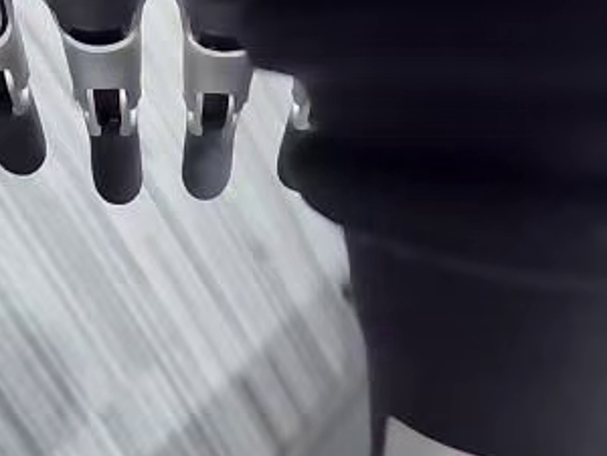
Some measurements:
Input: If I'm looking through this camera, how far away is the surface at (278, 197)? Measure in m.
Output: 0.975 m
Input: Tell me how far into the scene the surface at (179, 404) sits, measured from the camera. Measure in m.
Output: 0.738 m
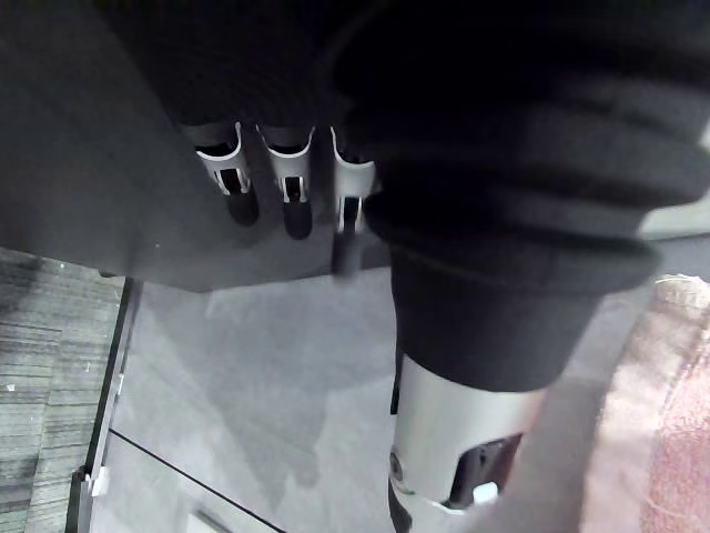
Input: If I'm looking through this camera, how far away is the surface at (108, 159)? Measure in m.
Output: 0.150 m
Input: Tell me how far into the scene the surface at (524, 412) sits, measured from the camera. Measure in m.
Output: 0.072 m
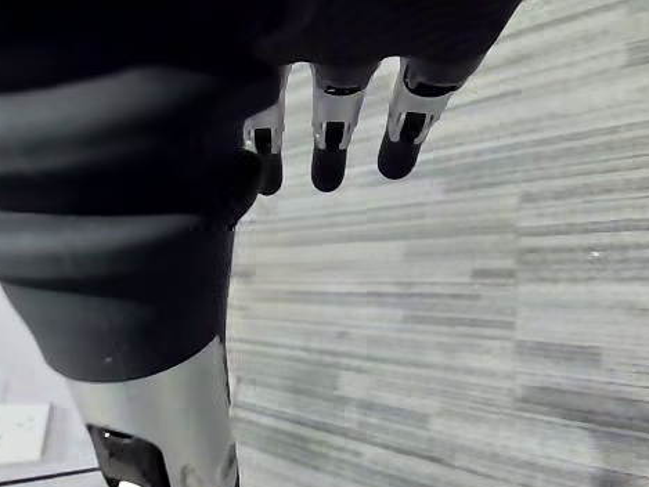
Input: If I'm looking through this camera, how far away is the surface at (132, 424)? Measure in m.
Output: 0.058 m
Input: Tell me how far into the scene the surface at (555, 246) sits, measured from the camera. Measure in m.
Output: 0.578 m
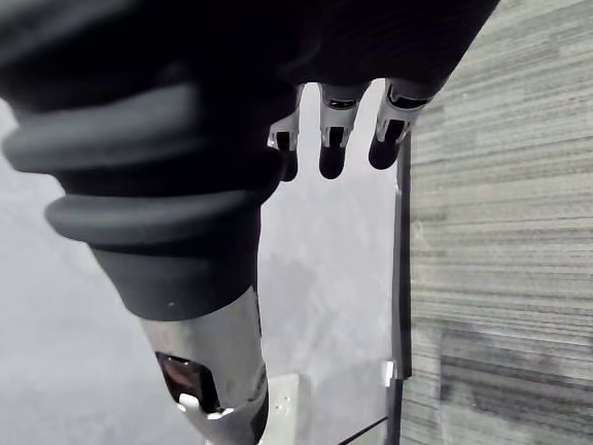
Input: If I'm looking through this camera, how far away is the surface at (465, 167)? Measure in m.
Output: 0.605 m
Input: Tell me how far into the scene the surface at (415, 312) sits, measured from the camera. Measure in m.
Output: 0.588 m
